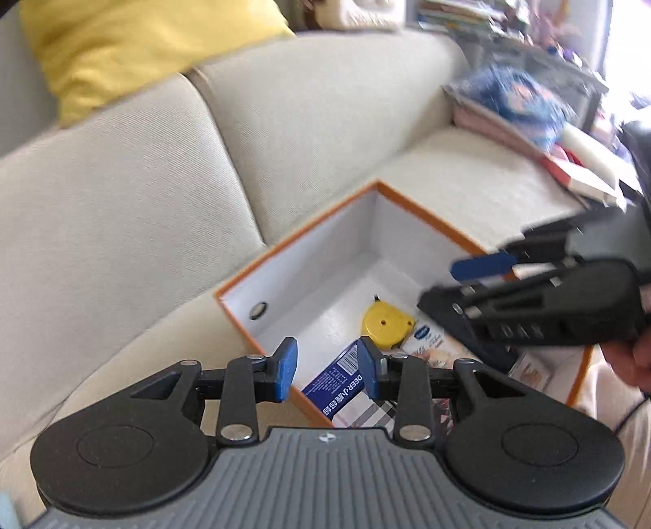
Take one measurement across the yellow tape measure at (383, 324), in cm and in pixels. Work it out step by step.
Physical span ≈ 5.2 cm
Edge pixels: (364, 313), (405, 338)
Span in the image = sqrt((405 - 364)^2 + (338 - 313)^2) = 48 px
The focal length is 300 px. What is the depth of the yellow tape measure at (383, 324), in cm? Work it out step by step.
Depth = focal length * physical span / span in the image = 300 * 5.2 / 48 = 32.5 cm
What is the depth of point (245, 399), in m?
0.073
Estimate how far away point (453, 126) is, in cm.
71.9
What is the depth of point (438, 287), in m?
0.331
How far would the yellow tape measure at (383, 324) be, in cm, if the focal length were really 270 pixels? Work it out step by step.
Depth = focal length * physical span / span in the image = 270 * 5.2 / 48 = 29.2 cm
